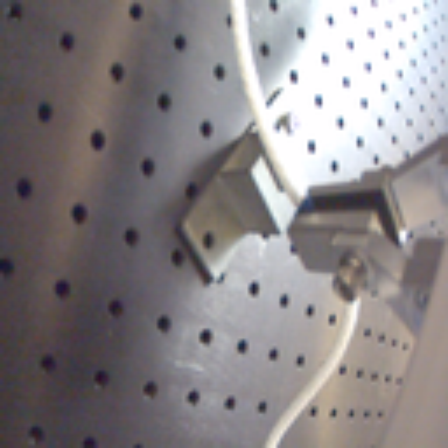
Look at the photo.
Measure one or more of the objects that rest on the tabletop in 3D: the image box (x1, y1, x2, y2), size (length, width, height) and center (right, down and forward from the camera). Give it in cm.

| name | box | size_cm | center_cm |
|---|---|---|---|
| metal angle bracket | [178, 133, 294, 280] | [5.2, 2.9, 2.8] | [0.9, -0.5, 17.3] |

